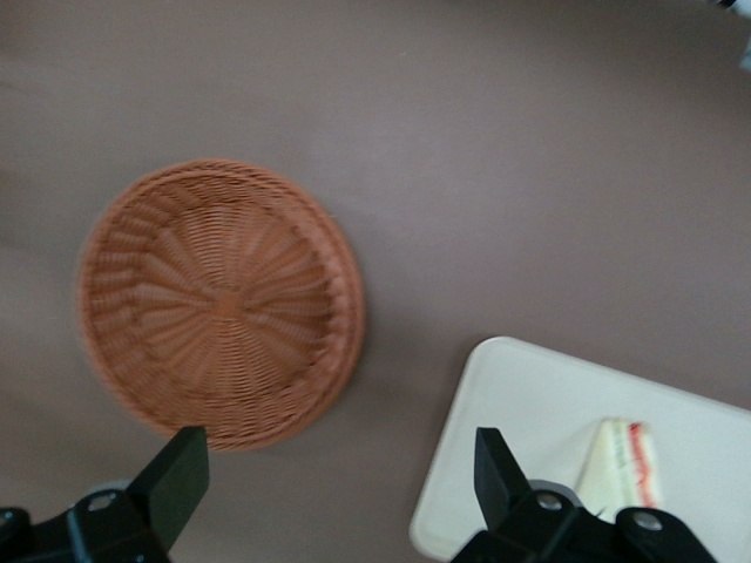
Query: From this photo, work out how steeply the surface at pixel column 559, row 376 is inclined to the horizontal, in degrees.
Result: 1°
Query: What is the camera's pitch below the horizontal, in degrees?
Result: 84°
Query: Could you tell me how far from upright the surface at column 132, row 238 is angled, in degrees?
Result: 33°
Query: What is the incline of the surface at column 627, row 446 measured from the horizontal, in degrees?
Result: 20°
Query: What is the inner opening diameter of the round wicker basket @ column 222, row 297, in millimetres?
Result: 274 mm
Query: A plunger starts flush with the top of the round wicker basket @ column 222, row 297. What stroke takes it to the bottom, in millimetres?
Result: 48 mm
